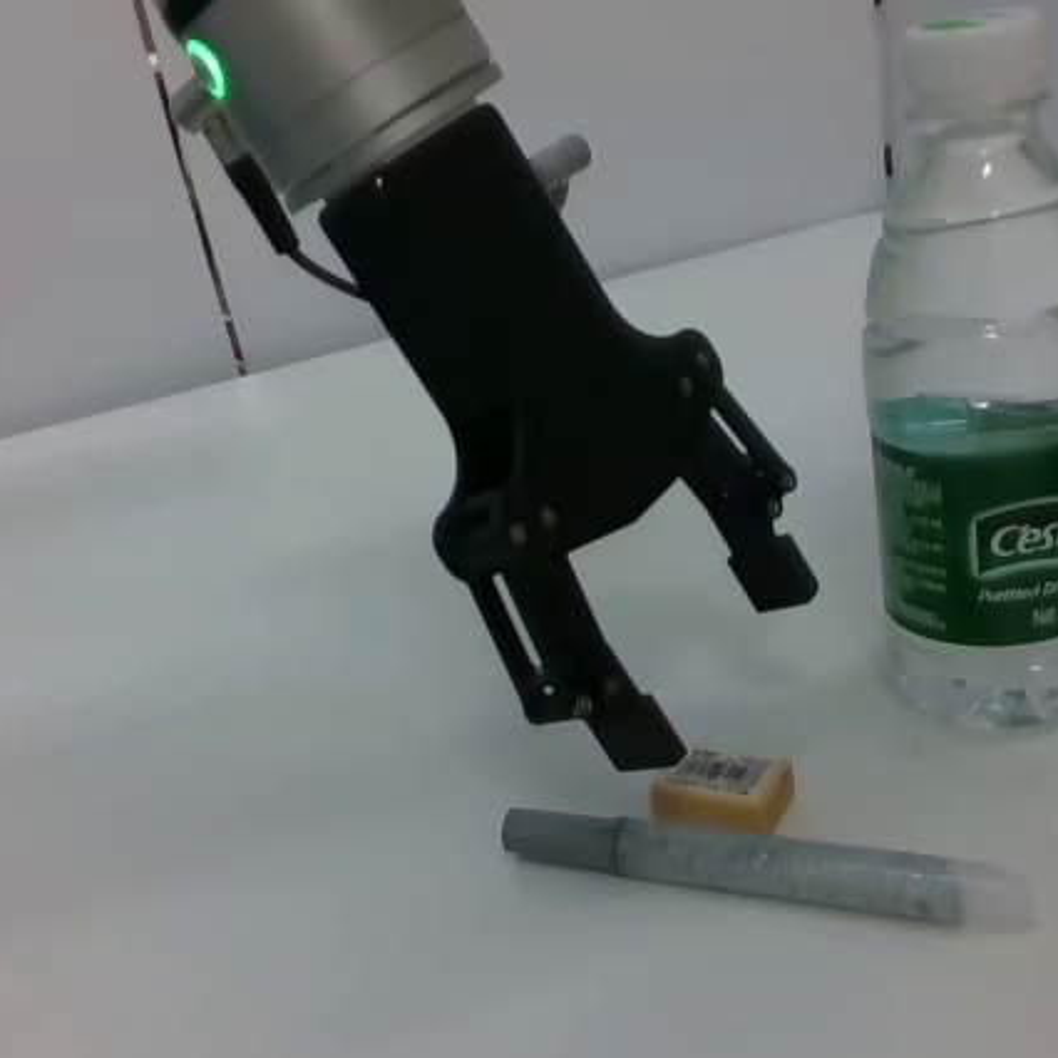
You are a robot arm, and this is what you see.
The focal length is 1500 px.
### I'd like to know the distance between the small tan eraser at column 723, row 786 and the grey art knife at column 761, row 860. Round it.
0.03 m

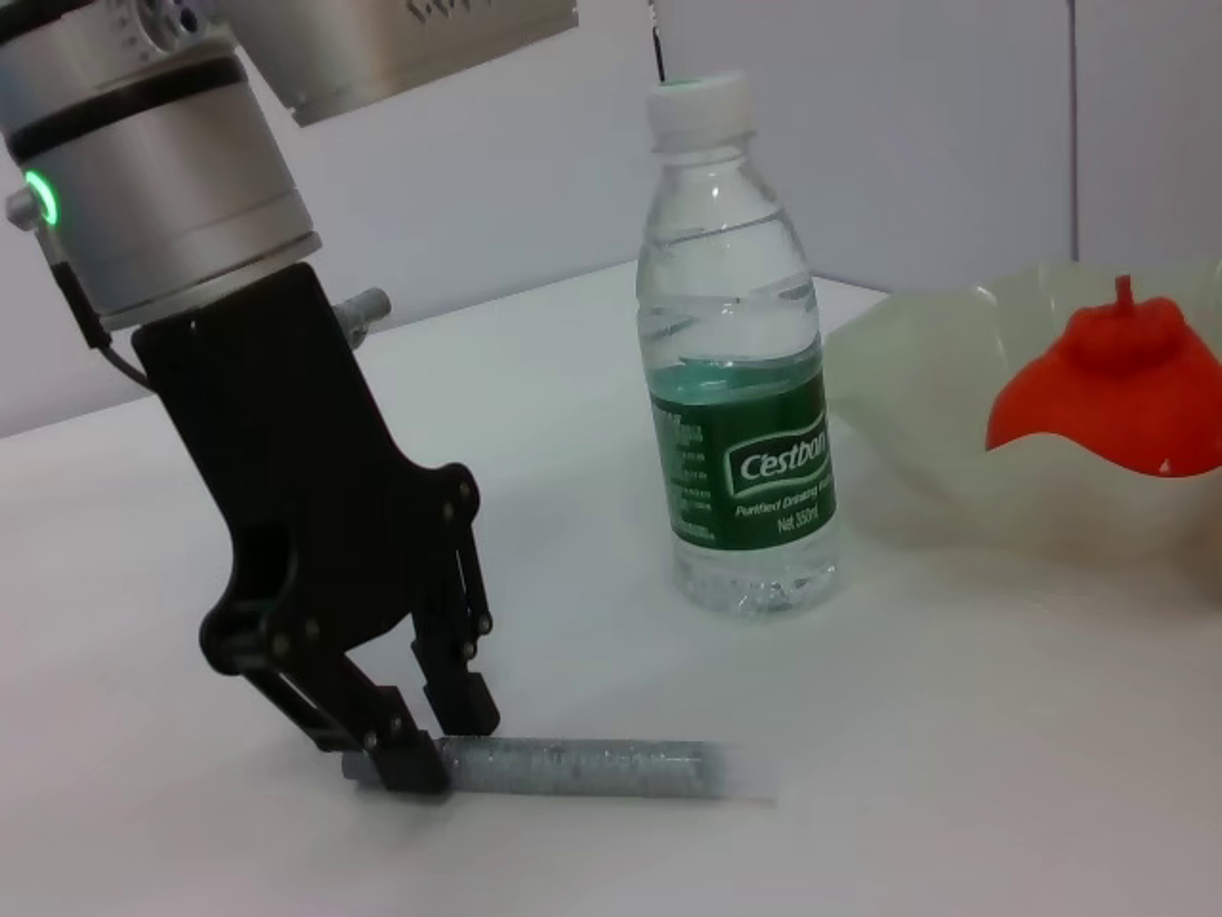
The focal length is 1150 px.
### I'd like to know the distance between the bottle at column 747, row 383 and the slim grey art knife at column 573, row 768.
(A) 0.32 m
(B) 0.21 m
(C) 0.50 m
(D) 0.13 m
D

